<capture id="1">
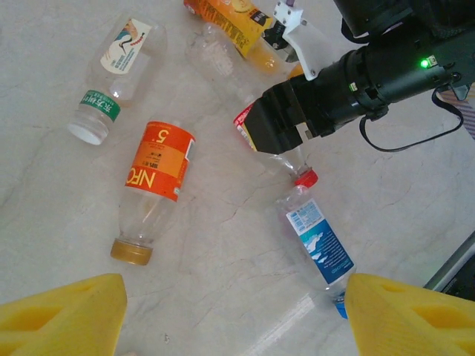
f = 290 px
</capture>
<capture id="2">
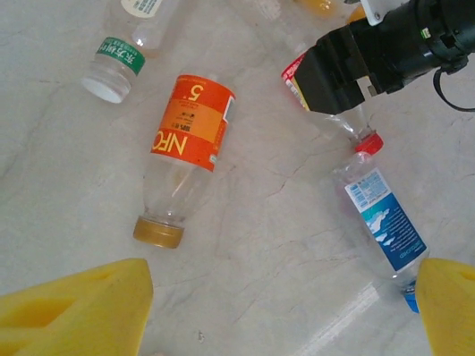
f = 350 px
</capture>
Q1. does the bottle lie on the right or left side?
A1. left

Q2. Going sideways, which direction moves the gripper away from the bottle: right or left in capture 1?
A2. right

